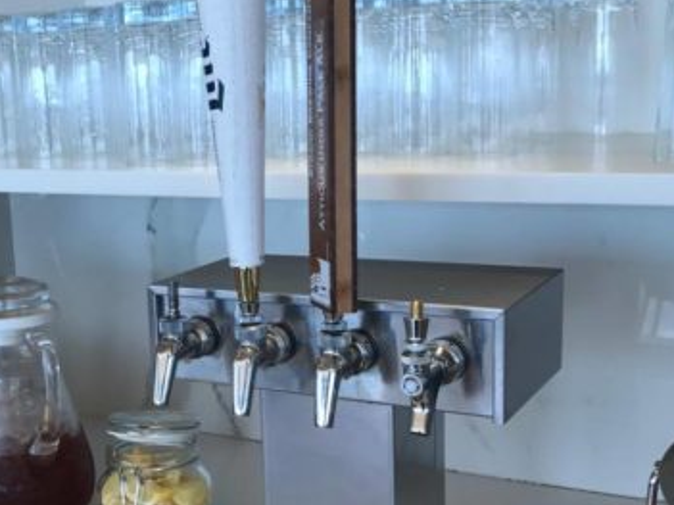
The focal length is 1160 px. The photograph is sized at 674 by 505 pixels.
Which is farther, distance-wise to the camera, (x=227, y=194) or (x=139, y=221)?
(x=139, y=221)

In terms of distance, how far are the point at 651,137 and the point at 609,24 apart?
130 mm

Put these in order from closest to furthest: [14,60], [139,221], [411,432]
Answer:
[411,432], [14,60], [139,221]

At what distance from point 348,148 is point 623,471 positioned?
28.3 inches

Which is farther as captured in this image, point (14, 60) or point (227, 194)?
point (14, 60)

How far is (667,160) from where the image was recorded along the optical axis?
3.43 feet

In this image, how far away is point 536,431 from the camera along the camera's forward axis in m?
1.47

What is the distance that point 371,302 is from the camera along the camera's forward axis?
0.97 meters

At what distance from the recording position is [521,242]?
142cm

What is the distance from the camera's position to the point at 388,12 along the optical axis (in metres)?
1.17

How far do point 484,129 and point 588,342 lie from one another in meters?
0.38

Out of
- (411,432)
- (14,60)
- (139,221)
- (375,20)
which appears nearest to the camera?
(411,432)

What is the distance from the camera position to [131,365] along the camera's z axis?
1.73 m

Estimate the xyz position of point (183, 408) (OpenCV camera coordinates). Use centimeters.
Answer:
(-23, 23, 168)

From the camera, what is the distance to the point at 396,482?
3.33ft

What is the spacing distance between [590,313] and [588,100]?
26cm

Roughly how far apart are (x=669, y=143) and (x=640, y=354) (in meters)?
0.41

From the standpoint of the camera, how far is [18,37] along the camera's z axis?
1.37 metres

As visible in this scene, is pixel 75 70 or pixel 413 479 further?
pixel 75 70

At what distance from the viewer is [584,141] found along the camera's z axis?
1.28 metres

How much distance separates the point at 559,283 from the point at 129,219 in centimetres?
78

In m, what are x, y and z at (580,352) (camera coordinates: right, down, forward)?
(0.29, 0.12, 1.43)

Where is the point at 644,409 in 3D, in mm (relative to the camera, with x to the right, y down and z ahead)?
(357, 185, 1406)
